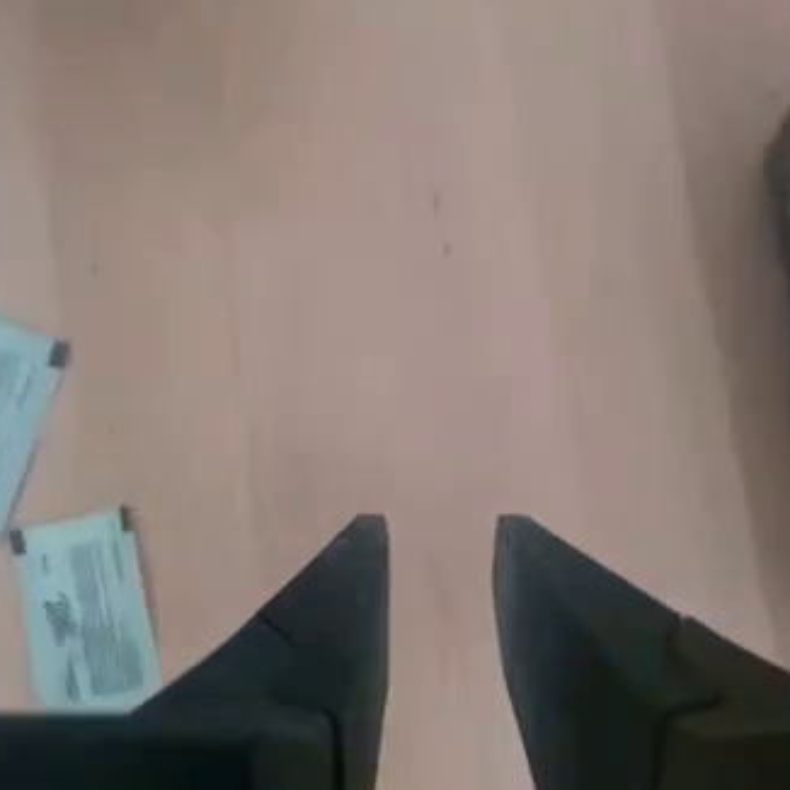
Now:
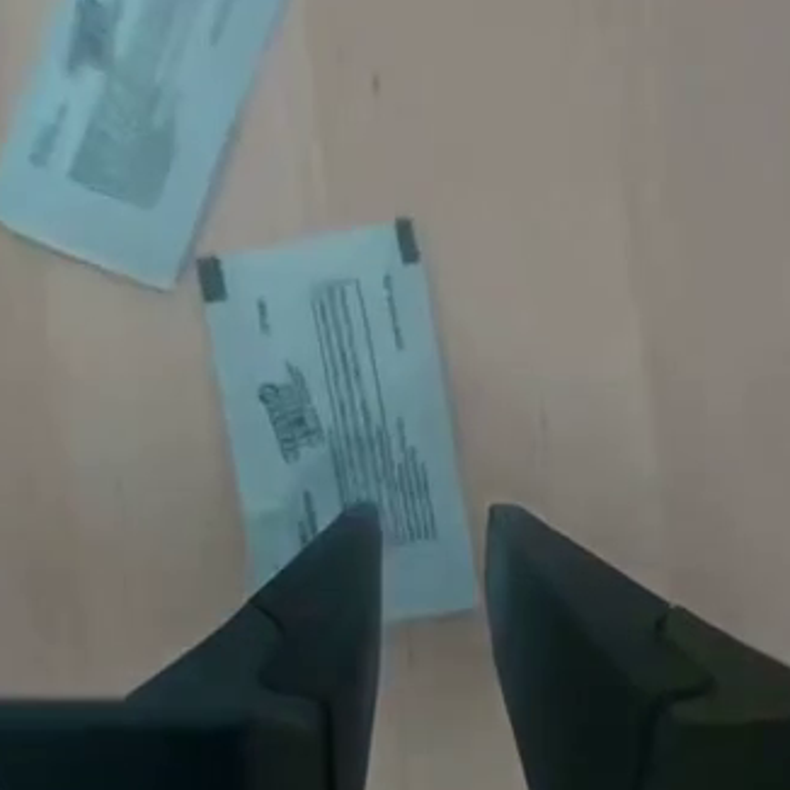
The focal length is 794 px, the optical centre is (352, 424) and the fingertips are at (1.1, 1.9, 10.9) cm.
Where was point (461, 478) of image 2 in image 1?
[157, 652]
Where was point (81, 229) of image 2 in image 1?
out of view
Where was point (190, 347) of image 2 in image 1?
[4, 582]
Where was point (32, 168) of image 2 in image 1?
out of view
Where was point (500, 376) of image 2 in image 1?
[177, 594]
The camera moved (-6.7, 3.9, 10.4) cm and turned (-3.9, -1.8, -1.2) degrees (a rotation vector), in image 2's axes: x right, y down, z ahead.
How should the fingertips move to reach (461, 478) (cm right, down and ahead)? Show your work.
Same point in image 1: (157, 652)
Lens distortion: small
Corrected for the turn = (157, 652) rotated by (3.9, 1.8, 1.2) degrees = (182, 589)
Disparity in x = 182 - 461 = -279 px
Pixels from centre = 182 - 352 = -170 px
Depth = (focal length * move right - pixels from centre * move ahead) / disparity = (794 * (-6.7) - (-170) * 10.4) / (-279) = (-5319.8 - (-1768)) / (-279) = -3551.8 / (-279) = 12.7 cm
Right of the camera = (x - centre x) * depth / focal length = (461 - 352) * 12.7 / 794 = 1.7 cm
Down from the camera = (y - centre y) * depth / focal length = (478 - 424) * 12.7 / 794 = 0.9 cm
From the fingertips = (right, down, depth) - fingertips = (1.7, 0.9, 12.7) - (1.1, 1.9, 10.9) = (0.6, -1.0, 1.8) cm
Would the fingertips close on that exact spot? no
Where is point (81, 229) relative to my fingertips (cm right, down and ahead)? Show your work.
Same point in image 1: out of view, so can't triangulate
Depth by eye: about 12.6 cm
Right of the camera = (x - centre x) * depth / focal length = (81 - 352) * 12.6 / 794 = -4.3 cm
Down from the camera = (y - centre y) * depth / focal length = (229 - 424) * 12.6 / 794 = -3.1 cm
From the fingertips = (right, down, depth) - fingertips = (-4.3, -3.1, 12.6) - (1.1, 1.9, 10.9) = (-5.4, -5.0, 1.7) cm
Would the fingertips close on that exact spot? no
